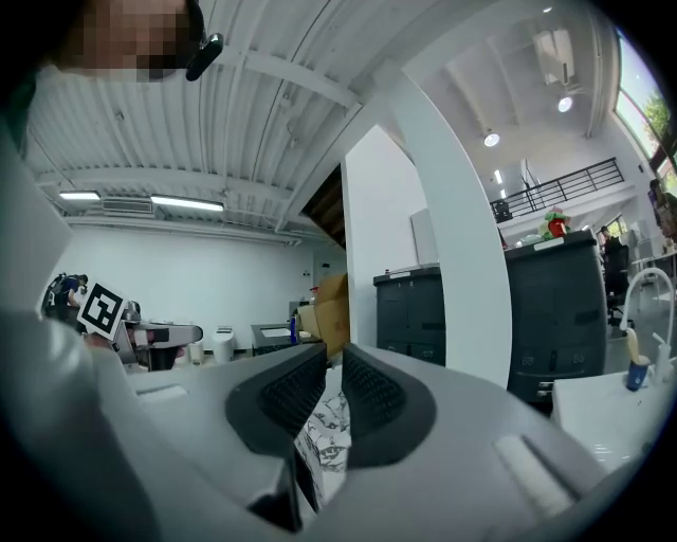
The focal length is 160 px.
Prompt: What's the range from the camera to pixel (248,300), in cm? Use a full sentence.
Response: The camera is separated from pixel (248,300) by 311.6cm.

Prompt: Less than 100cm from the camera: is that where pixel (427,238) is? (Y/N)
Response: N

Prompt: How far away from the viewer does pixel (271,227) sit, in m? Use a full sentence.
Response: The distance between the lens and pixel (271,227) is 3.436m.

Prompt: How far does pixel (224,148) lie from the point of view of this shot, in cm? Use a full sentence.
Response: Pixel (224,148) appears at a camera distance of 122.2cm.

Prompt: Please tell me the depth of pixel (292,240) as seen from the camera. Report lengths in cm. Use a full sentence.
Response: From the lens, pixel (292,240) is about 346.8cm away.

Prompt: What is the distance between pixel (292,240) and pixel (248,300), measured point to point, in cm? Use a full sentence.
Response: The segment joining pixel (292,240) and pixel (248,300) has a length of 160.5cm.

